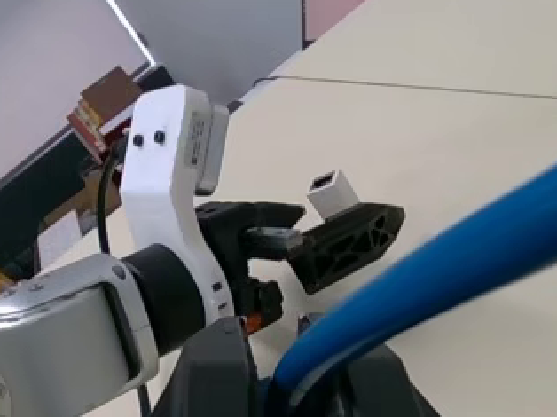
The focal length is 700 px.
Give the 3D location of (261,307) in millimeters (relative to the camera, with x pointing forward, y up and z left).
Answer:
(335, -48, 8)

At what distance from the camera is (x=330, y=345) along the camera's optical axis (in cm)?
6.8

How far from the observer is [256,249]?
337 millimetres

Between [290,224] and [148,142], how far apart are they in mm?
88

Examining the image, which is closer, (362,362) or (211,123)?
(362,362)

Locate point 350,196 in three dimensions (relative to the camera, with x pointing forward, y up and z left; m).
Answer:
(0.386, 0.006, -0.038)

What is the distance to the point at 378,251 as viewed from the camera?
0.349 meters

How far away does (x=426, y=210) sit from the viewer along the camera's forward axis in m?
0.382

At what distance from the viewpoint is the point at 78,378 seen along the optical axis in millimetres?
268

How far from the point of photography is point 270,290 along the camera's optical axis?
0.341m

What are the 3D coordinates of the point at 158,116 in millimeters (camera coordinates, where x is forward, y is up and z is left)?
(295, 38, 50)

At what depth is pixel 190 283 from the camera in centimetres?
30.0

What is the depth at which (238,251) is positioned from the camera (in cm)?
32.7

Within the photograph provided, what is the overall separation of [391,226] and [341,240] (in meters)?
0.027

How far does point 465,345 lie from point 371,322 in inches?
9.64

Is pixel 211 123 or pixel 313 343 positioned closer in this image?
pixel 313 343

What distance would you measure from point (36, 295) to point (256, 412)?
8.95 inches

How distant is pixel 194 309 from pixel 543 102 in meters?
0.230

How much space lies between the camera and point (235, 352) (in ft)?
0.260

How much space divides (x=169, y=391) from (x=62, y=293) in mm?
211
